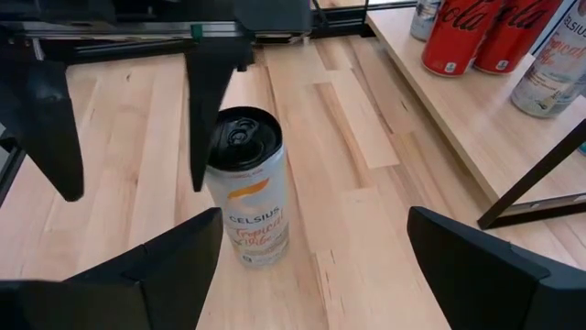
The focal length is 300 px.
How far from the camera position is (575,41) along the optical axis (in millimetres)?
288

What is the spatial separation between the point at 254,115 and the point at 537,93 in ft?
1.129

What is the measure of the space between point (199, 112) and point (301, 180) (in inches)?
8.97

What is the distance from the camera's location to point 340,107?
0.435m

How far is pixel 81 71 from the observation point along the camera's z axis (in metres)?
0.496

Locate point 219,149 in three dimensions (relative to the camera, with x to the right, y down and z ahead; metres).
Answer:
(-0.040, -0.009, 0.169)

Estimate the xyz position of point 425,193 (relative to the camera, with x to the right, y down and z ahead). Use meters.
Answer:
(0.157, 0.032, 0.343)

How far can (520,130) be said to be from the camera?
0.340 meters

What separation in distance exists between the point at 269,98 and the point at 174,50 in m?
0.213

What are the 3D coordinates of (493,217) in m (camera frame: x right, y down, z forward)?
(0.207, 0.052, 0.297)

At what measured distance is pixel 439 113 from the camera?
36.0 centimetres

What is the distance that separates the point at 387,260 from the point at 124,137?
0.365m

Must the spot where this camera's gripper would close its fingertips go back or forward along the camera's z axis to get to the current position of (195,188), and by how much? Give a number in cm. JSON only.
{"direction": "forward", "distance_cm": 4.9}

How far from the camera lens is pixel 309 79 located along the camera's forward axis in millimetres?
477

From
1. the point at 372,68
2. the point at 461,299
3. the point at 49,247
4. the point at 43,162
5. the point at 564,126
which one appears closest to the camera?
the point at 461,299

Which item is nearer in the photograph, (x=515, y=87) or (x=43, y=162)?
(x=43, y=162)

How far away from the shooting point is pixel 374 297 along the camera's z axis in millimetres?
274

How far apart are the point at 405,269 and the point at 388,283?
0.078 ft

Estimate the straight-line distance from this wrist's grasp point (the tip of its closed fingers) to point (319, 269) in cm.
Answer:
20.0

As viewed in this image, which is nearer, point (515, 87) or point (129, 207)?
point (129, 207)

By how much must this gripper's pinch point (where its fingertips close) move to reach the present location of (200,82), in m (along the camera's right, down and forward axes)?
(-0.050, -0.055, 0.021)

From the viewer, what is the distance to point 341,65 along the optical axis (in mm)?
499

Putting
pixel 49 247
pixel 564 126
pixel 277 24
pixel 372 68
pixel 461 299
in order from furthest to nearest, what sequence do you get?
1. pixel 372 68
2. pixel 564 126
3. pixel 49 247
4. pixel 277 24
5. pixel 461 299

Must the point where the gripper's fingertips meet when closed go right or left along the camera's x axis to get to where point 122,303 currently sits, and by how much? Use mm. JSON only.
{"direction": "left", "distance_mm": 41}

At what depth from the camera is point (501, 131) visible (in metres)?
0.340

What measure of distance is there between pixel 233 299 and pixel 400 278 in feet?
0.525

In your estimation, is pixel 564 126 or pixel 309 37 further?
pixel 309 37
